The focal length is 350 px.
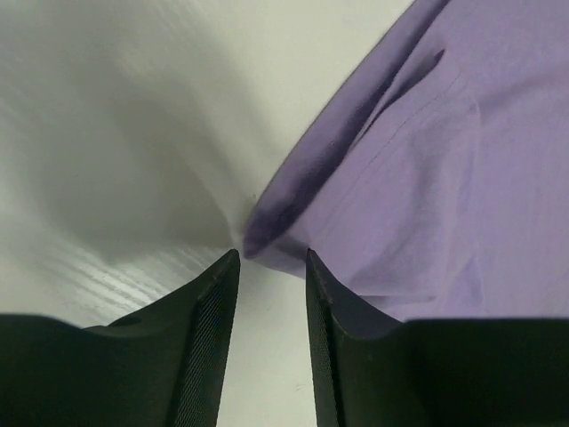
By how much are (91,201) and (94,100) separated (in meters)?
0.034

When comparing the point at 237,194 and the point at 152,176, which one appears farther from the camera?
the point at 237,194

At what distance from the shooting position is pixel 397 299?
202 millimetres

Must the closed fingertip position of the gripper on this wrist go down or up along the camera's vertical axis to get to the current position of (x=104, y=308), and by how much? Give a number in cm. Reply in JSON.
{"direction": "down", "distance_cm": 1.9}

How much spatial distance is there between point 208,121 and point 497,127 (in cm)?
18.6

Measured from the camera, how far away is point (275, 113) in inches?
5.44

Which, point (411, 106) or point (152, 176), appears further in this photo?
point (411, 106)

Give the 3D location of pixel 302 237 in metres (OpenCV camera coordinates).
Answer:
(0.009, 0.010, 0.170)

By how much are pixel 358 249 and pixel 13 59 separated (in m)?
0.157

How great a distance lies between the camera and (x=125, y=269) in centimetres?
13.5

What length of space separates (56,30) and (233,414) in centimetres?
20.7

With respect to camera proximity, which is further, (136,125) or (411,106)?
(411,106)

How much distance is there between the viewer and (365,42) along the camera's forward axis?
0.145 meters

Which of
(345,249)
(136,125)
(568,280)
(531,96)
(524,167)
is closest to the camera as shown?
(136,125)

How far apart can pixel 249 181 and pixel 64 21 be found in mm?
79

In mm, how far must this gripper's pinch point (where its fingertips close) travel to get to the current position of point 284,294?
43

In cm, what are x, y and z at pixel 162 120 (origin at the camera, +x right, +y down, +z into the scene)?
(-4.2, -3.3, 11.9)

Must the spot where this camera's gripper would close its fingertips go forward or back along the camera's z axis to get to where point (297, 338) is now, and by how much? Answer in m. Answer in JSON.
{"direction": "forward", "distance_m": 0.057}

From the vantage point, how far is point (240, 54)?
12.2 cm

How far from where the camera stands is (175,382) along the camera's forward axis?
0.064 metres

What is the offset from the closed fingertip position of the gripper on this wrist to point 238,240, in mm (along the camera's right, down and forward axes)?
(-14, -6, 6)

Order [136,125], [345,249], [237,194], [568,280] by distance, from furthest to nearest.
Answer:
[568,280] > [345,249] > [237,194] > [136,125]

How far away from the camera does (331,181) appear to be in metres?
0.164

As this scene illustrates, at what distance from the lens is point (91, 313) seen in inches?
5.32

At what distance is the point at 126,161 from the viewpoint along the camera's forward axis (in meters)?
0.118

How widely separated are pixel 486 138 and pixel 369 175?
10.0 cm

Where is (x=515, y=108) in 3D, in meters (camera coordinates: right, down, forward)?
(0.146, -0.068, 0.218)
